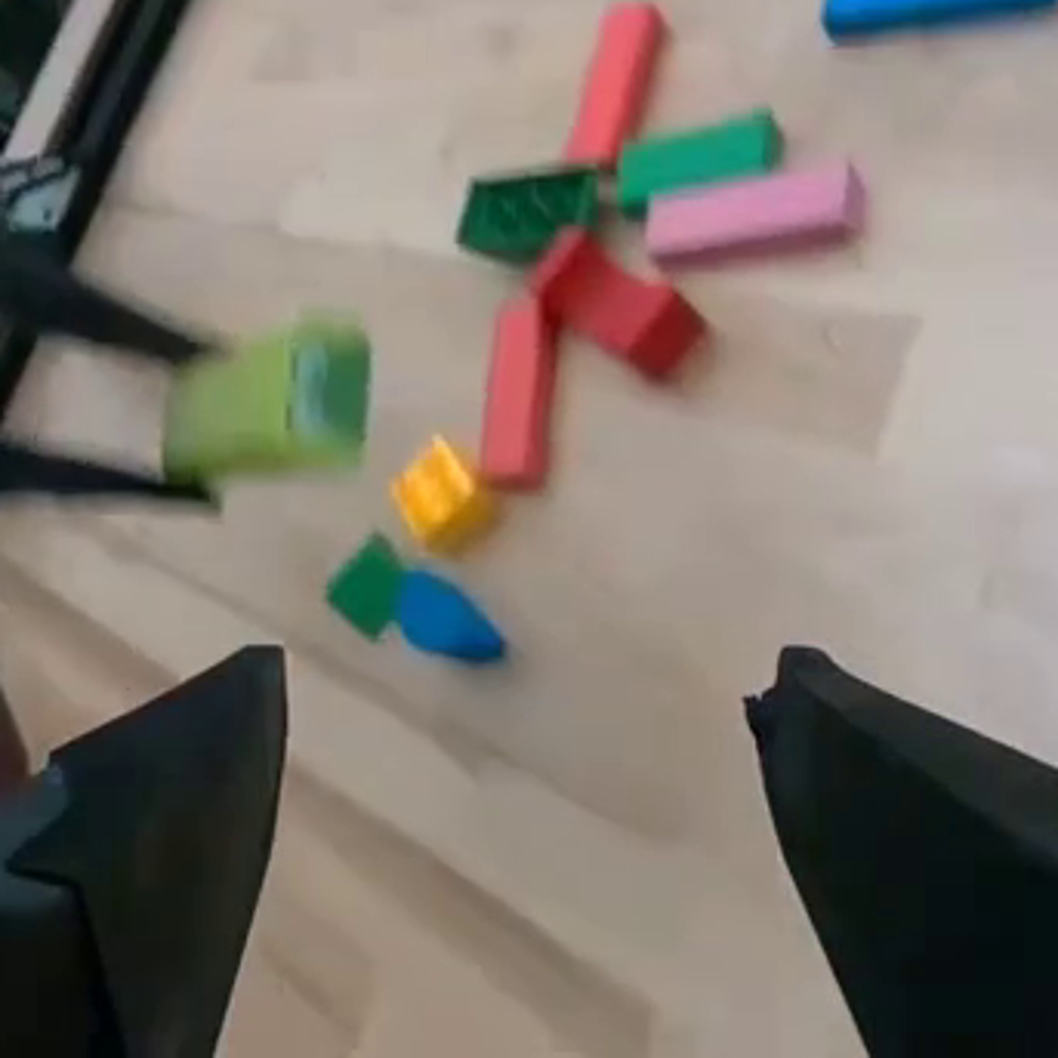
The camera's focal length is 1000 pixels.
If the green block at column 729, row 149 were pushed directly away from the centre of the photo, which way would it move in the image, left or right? Right.
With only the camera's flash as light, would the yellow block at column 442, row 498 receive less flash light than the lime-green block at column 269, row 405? Yes.
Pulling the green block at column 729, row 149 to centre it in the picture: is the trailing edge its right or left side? Right.
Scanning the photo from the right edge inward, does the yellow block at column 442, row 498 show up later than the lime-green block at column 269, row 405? No.
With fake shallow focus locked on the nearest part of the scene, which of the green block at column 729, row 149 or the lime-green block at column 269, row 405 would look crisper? The lime-green block.
